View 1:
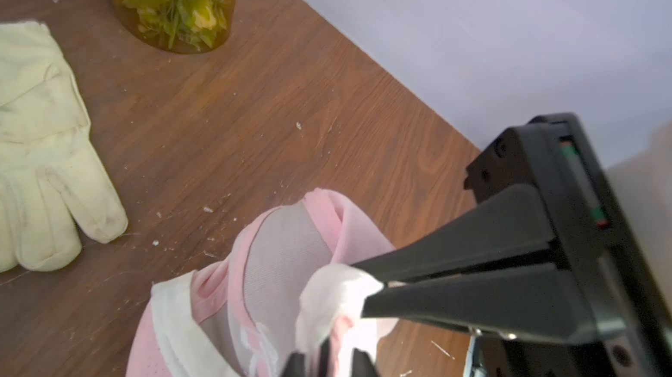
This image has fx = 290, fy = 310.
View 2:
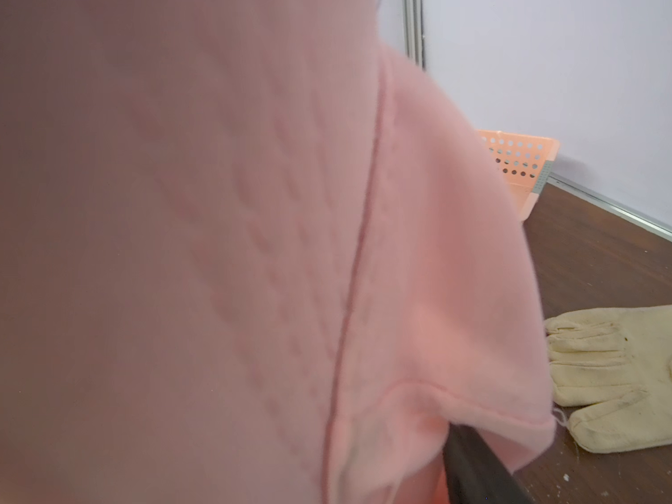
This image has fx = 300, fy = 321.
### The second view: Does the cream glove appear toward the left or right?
Right.

